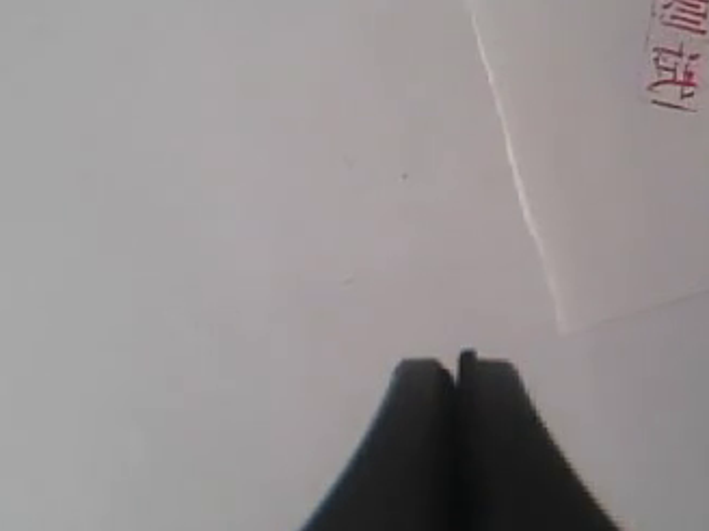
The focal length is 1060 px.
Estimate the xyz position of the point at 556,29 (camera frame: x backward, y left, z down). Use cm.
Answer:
(-27.8, -5.4, -6.3)

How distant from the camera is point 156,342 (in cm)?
26.6

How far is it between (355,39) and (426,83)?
2.2cm

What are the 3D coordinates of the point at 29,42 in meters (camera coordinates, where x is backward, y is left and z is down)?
(-0.266, 0.080, -0.055)

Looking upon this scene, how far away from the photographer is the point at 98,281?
266mm

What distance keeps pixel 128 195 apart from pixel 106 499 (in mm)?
72

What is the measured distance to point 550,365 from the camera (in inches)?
10.84

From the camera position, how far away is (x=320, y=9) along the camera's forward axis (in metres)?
0.272

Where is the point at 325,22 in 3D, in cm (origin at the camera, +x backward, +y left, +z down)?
(-27.3, 0.8, -6.3)

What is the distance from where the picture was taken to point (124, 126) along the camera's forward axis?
267 millimetres

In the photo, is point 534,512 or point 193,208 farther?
point 193,208

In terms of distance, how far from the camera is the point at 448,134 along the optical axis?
0.275 meters

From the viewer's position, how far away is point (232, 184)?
269 millimetres

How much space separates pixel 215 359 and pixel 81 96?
0.239ft

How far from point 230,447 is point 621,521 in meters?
0.100

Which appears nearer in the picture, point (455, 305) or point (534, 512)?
point (534, 512)

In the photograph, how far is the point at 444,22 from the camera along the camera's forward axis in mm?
275

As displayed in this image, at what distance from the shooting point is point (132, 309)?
0.266 meters

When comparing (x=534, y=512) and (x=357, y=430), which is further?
(x=357, y=430)

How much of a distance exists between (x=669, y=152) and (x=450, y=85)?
62 mm

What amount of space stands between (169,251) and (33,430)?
2.01 inches
